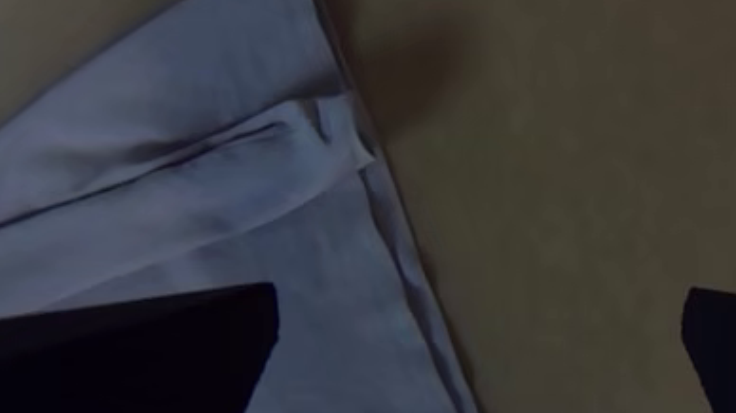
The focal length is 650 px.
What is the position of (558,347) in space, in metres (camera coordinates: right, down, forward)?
(0.077, 0.060, 0.260)

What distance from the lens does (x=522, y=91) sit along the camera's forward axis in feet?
0.911

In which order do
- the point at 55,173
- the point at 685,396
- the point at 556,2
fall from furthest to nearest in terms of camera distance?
the point at 55,173, the point at 556,2, the point at 685,396

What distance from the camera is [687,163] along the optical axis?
0.827 feet

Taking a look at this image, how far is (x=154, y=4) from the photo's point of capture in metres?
0.347

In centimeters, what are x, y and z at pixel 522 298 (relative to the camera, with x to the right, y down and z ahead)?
(6.4, 3.9, 26.7)

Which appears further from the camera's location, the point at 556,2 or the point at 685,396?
the point at 556,2

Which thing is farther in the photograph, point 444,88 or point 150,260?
point 150,260

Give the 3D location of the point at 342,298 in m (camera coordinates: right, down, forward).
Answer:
(-0.012, 0.041, 0.288)

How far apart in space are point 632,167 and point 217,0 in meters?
0.217

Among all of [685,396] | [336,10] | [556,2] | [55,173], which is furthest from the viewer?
[55,173]

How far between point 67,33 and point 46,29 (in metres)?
0.022

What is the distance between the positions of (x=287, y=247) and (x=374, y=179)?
51mm

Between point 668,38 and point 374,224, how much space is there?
155 mm

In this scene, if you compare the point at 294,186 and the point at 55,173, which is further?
the point at 55,173

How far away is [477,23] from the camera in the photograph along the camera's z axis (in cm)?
28.8

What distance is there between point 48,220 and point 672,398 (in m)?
0.323

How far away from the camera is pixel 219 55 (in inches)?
12.56

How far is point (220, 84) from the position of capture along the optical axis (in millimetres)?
321

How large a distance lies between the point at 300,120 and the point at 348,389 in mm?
122

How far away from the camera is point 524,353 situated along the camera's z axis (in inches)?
10.38

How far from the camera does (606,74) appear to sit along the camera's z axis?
26.7 cm

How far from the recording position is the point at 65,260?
32.9 cm
